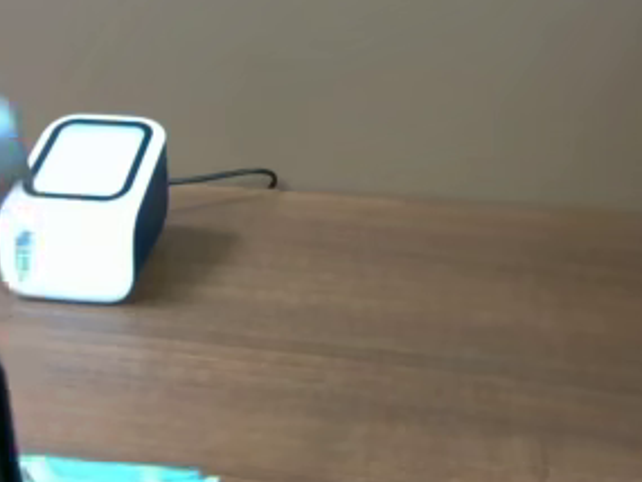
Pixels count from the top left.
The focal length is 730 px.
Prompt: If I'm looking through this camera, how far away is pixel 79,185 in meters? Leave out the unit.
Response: 0.467

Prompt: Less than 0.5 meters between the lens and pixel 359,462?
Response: Yes.

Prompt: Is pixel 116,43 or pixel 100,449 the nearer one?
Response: pixel 100,449

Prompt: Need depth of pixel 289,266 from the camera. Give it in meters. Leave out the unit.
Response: 0.514

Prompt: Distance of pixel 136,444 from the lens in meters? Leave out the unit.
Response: 0.359

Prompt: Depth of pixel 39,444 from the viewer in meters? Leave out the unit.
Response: 0.358

